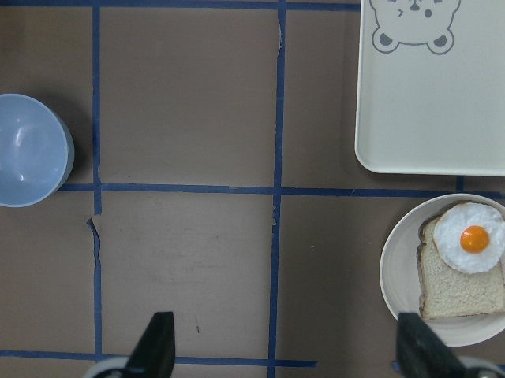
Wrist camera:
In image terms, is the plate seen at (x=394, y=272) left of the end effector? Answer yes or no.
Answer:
no
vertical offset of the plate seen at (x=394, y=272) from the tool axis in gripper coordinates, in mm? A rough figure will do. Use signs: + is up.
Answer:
-88
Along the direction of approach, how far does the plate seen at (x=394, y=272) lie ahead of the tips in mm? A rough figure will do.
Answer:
316
